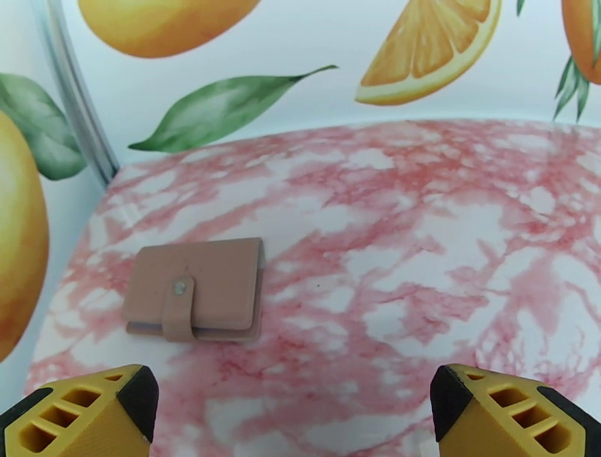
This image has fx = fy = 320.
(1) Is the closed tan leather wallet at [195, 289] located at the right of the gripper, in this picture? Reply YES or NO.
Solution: NO
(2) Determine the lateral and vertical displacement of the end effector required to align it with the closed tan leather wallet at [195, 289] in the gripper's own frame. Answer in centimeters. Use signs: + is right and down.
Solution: (-7, 5)
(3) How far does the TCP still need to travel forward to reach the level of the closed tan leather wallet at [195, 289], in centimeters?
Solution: 11
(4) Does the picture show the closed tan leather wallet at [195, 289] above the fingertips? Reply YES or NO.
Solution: YES
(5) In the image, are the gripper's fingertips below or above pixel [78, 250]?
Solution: below
